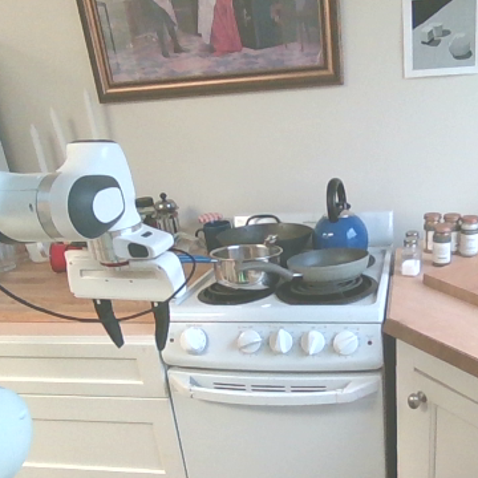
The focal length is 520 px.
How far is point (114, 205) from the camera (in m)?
0.734
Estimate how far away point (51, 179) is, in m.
0.690
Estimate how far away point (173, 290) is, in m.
0.824
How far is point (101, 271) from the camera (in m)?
0.852
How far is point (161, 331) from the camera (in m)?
0.877
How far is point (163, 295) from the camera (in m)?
0.835
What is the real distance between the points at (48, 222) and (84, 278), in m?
0.192
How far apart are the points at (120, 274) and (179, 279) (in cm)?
9.8
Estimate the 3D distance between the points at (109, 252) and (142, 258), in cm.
5.2
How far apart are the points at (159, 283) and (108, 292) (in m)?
0.104
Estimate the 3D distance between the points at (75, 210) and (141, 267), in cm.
16.2
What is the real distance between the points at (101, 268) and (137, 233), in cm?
9.5
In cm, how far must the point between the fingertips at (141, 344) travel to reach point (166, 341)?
5.0
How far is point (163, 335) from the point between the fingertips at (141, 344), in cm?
5.8
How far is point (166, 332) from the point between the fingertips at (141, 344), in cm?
5.9
